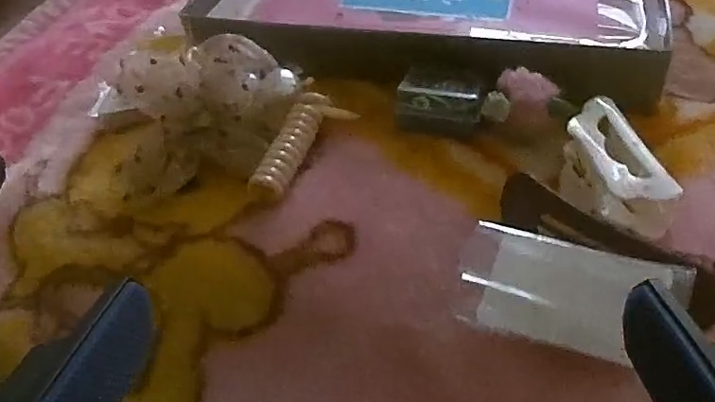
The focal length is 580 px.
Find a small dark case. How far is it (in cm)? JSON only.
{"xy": [438, 97], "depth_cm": 29.2}
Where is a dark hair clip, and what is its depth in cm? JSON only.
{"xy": [546, 208], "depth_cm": 22.9}
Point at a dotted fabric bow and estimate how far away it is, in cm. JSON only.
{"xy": [197, 97], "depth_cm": 29.2}
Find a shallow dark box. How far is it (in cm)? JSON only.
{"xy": [431, 50], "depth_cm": 31.5}
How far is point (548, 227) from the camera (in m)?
0.228
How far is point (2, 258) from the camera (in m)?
0.281
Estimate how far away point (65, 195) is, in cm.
29.8
